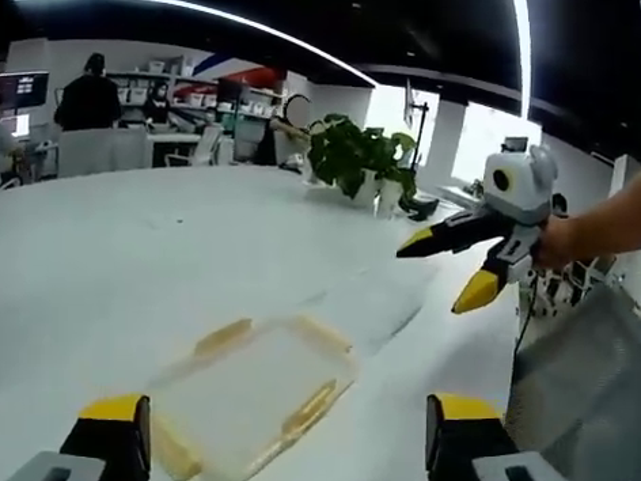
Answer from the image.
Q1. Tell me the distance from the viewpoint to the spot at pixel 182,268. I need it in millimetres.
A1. 359

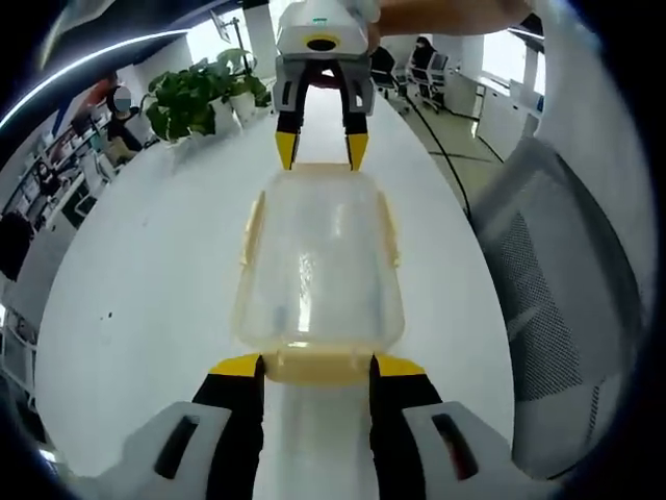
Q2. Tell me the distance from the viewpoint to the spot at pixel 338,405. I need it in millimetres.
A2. 170

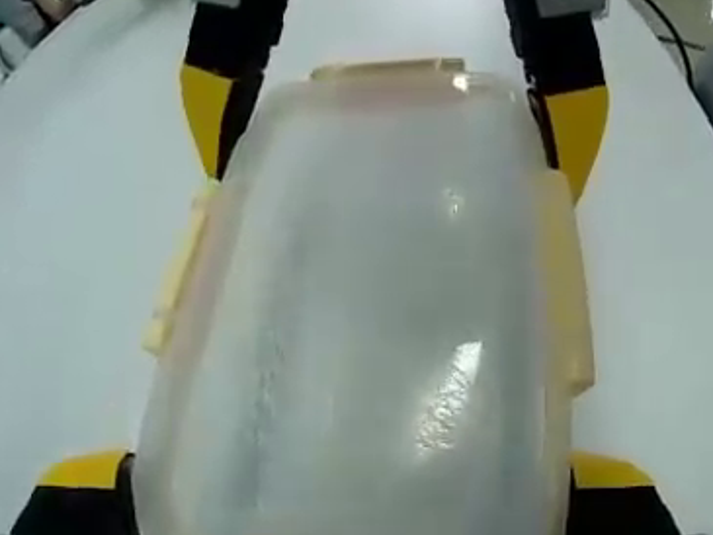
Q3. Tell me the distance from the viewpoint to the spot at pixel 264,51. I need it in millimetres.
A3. 127

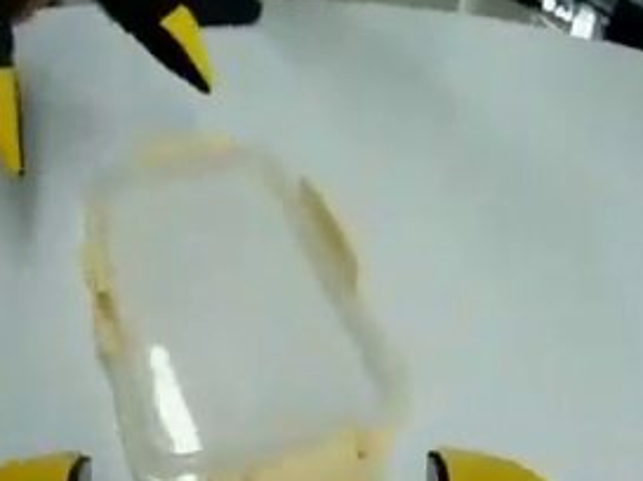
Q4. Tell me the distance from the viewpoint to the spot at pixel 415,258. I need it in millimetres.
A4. 258

